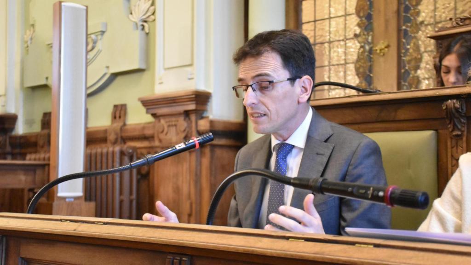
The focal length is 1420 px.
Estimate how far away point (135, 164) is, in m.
2.743
